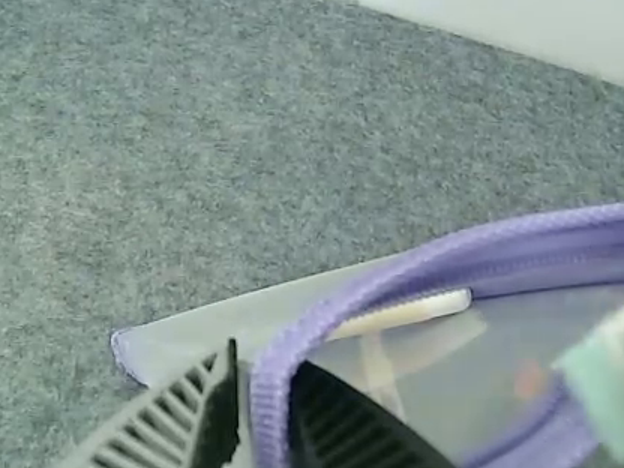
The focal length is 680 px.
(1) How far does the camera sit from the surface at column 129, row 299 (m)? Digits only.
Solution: 0.313
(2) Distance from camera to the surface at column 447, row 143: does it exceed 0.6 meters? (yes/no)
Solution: No
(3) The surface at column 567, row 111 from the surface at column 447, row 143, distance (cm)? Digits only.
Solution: 9.2
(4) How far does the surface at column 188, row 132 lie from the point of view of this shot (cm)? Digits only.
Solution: 36.3
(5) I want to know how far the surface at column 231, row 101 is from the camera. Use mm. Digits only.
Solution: 380
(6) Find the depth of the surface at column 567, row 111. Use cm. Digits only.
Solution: 43.6
